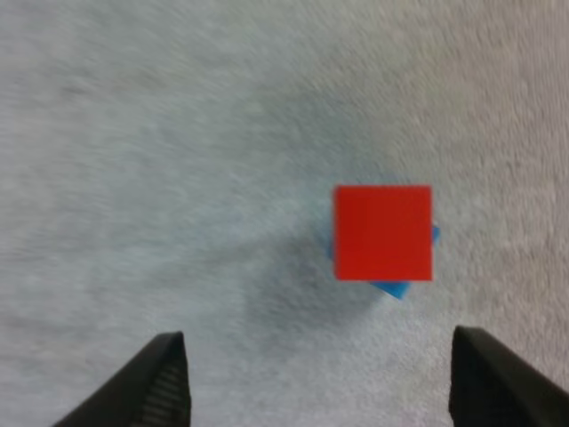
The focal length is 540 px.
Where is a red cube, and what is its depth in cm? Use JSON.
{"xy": [382, 221], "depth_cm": 21.8}
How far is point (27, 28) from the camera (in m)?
0.276
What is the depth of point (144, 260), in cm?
29.1
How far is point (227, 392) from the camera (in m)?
0.299
